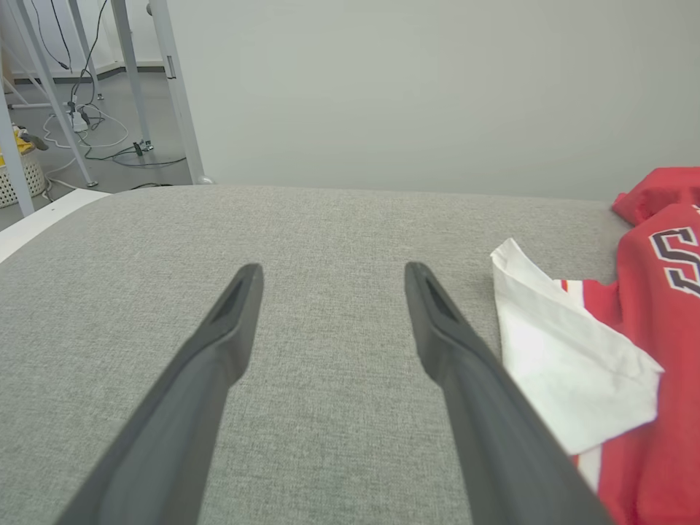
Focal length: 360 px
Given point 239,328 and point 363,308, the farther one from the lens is point 363,308.
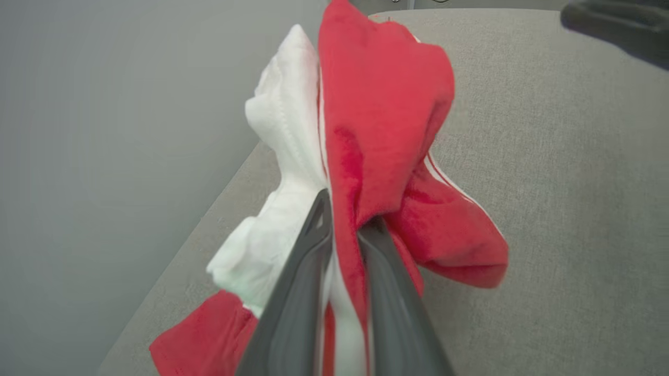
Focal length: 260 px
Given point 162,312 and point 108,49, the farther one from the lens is point 108,49.
